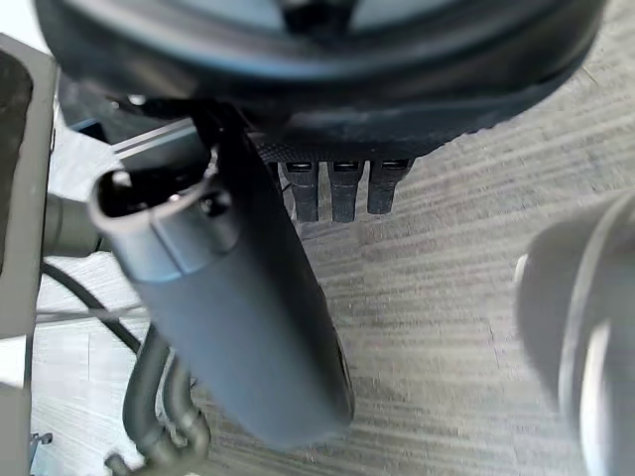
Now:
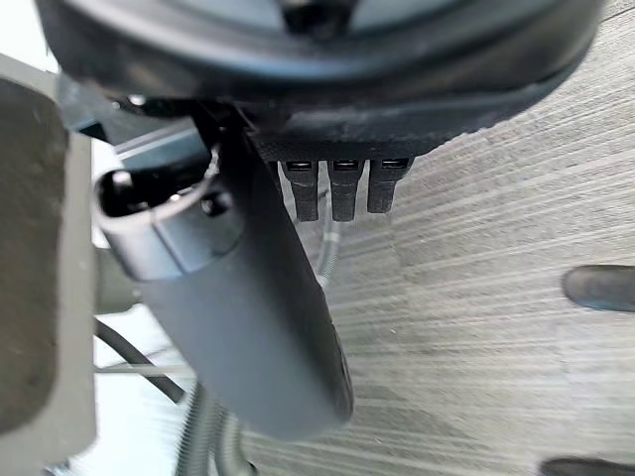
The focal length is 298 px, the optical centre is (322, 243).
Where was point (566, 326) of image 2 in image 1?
[494, 299]
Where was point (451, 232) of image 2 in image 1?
[403, 213]
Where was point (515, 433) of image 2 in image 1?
[447, 397]
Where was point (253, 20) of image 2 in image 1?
on the gripper
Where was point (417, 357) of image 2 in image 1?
[368, 328]
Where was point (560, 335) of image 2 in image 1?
[489, 307]
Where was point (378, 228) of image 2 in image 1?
hidden
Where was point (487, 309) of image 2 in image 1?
[430, 284]
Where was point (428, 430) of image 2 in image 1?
[373, 396]
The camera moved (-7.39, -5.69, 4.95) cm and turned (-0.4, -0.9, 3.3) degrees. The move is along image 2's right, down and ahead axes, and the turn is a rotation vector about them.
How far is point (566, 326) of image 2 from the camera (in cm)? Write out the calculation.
Match in image 1: (494, 299)
Lens distortion: small
Without the rotation = (494, 299) rotated by (0.4, 0.9, -3.3) degrees = (503, 287)
Parallax in x = 503 - 566 = -63 px
Pixels from centre = 503 - 322 = 181 px
Depth = (focal length · move right - pixels from centre · move ahead) / parallax = (298 · (-7.39) - 181 · 4.95) / (-63) = (-2202.22 - 895.95) / (-63) = -3098.17 / (-63) = 49.2 cm
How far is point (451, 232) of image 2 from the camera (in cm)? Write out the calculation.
Match in image 1: (403, 213)
Lens distortion: small
Without the rotation = (403, 213) rotated by (0.4, 0.9, -3.3) degrees = (406, 206)
Parallax in x = 406 - 451 = -45 px
Pixels from centre = 406 - 322 = 84 px
Depth = (focal length · move right - pixels from centre · move ahead) / parallax = (298 · (-7.39) - 84 · 4.95) / (-45) = (-2202.22 - 415.8) / (-45) = -2618.02 / (-45) = 58.2 cm
